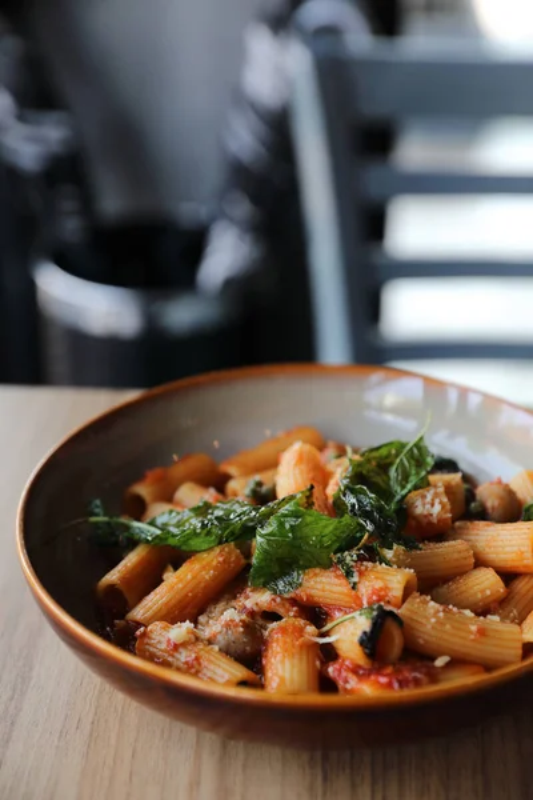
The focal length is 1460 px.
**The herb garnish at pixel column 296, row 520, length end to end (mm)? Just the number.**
117

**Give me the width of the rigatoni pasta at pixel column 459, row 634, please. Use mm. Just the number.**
16

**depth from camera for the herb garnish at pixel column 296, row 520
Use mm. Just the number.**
495

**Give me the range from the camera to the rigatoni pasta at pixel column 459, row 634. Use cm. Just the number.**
47.8

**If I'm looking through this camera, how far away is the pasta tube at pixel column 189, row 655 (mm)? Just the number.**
474

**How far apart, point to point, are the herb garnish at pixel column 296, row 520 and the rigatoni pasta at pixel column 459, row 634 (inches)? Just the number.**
2.6

